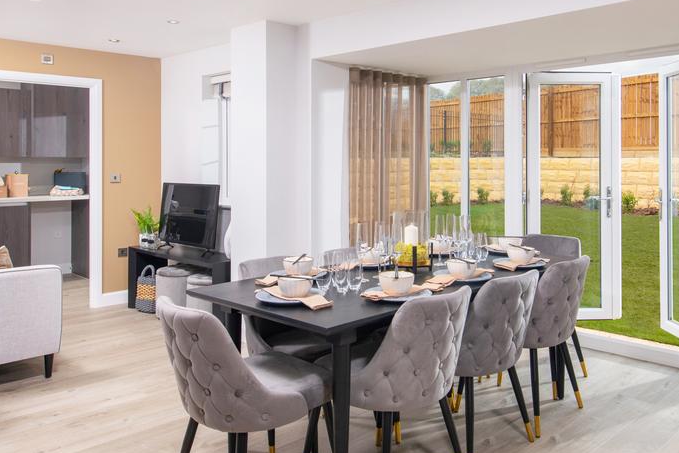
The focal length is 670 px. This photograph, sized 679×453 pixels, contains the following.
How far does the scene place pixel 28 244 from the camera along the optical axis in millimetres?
7556

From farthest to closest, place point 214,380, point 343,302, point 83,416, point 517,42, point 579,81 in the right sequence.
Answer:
point 579,81
point 517,42
point 83,416
point 343,302
point 214,380

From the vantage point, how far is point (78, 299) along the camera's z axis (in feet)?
22.4

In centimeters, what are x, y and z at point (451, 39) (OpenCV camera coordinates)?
(72, -120, 435)

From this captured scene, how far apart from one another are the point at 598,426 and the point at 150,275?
14.7 ft

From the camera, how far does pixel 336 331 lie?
2.31m

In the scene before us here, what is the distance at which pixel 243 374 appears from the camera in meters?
2.20

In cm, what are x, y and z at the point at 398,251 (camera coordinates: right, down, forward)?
(30, 13, 341)

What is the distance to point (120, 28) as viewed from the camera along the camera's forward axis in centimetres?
546

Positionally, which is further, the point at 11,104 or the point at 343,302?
the point at 11,104

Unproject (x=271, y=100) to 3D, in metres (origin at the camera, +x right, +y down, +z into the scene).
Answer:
(-0.51, -0.94, 5.09)

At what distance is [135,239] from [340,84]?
110 inches

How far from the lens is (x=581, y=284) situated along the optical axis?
3444 millimetres

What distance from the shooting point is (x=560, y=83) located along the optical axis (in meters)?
5.18

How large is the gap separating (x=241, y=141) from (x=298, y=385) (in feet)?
10.3

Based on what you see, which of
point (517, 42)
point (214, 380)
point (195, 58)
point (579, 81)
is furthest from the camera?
point (195, 58)

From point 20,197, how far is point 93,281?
153 centimetres

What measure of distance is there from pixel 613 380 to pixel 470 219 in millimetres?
1926

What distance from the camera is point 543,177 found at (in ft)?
17.5

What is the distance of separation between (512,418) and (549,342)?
48cm

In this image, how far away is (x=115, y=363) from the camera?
458cm

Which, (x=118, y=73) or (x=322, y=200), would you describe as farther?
(x=118, y=73)

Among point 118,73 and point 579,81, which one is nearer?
point 579,81
